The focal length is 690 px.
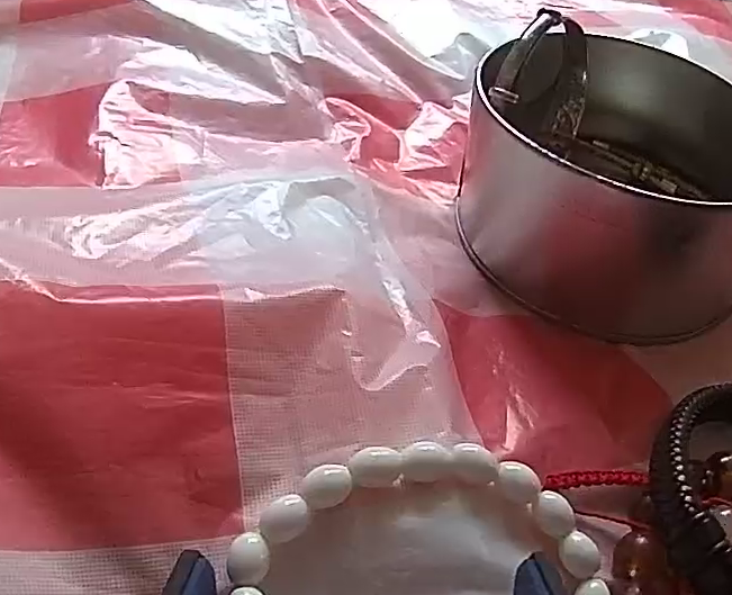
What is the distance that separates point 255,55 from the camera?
241 mm

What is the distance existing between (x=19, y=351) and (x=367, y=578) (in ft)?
0.246

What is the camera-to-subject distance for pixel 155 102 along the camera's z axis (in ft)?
0.693

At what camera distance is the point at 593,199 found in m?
0.158

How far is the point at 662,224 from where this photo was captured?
0.154 metres

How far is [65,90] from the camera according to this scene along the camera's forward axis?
20.8 cm

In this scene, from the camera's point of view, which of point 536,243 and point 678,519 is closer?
point 678,519

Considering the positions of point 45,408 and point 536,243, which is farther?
point 536,243

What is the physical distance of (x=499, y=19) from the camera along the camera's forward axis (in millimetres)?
302

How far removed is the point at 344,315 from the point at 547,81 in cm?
11.6

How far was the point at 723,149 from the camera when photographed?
20.3cm

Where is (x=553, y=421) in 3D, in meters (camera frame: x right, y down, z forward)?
(0.043, 0.028, 0.153)

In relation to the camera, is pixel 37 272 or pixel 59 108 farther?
pixel 59 108

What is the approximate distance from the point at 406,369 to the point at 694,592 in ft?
0.260

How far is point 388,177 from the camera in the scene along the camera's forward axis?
0.218 meters

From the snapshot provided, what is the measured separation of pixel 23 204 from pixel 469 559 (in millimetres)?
133

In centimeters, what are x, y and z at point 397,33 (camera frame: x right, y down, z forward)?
(1.3, -11.2, 27.9)

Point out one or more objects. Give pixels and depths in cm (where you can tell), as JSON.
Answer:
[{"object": "round metal tin", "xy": [623, 223], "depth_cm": 15.8}, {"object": "red-and-white checked plastic sheet", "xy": [96, 381], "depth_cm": 11.7}, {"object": "dark bangle", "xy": [538, 50]}]
